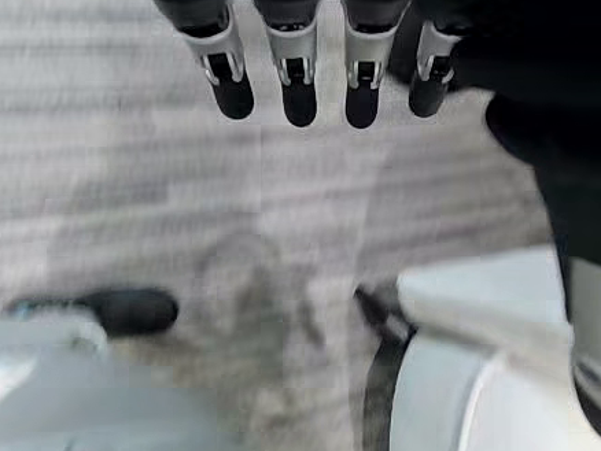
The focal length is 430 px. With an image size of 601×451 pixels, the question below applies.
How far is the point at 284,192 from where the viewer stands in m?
0.640

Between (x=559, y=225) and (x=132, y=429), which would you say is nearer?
(x=559, y=225)

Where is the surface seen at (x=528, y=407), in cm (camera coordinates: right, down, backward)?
(16.9, 13.5, -30.2)

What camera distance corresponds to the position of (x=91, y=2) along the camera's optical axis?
0.601 m

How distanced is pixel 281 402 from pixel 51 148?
45.4cm

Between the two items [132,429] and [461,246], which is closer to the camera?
[132,429]

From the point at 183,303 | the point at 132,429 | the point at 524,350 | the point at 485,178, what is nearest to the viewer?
the point at 132,429

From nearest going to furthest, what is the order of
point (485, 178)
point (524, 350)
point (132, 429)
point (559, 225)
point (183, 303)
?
1. point (559, 225)
2. point (132, 429)
3. point (524, 350)
4. point (183, 303)
5. point (485, 178)

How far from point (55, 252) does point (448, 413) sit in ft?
1.636

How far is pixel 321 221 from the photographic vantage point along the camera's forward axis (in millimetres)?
652

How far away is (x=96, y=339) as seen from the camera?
1.216ft

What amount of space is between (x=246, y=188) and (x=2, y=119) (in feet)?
0.985

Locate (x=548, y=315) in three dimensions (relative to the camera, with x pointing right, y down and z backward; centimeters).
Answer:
(17.7, 6.5, -28.9)

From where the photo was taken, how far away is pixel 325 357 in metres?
0.648

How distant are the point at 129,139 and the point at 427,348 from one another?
461 millimetres

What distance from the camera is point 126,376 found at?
22.0 cm

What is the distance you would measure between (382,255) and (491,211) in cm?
22.8

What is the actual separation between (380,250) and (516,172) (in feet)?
1.010

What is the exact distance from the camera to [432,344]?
1.412 feet

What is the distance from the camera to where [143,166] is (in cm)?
60.3

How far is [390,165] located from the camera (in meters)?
0.681

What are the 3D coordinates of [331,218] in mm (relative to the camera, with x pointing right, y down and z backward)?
(48, -10, -655)
